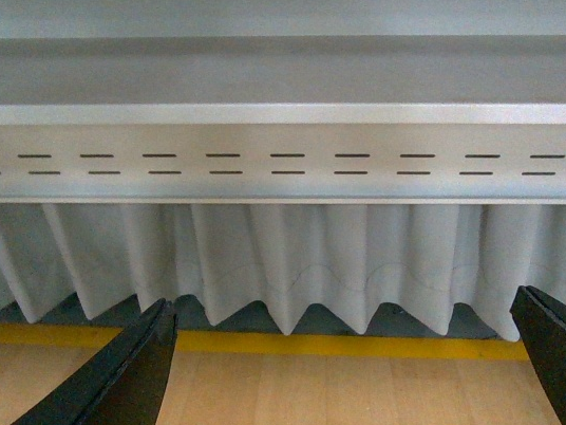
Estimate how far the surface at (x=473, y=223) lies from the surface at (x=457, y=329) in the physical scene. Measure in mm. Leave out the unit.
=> 203
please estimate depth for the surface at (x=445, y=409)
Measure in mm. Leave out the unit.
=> 695
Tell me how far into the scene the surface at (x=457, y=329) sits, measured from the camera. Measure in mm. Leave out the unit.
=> 779
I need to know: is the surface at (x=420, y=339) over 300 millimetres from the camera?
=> yes
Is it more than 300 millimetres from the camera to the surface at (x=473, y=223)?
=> yes
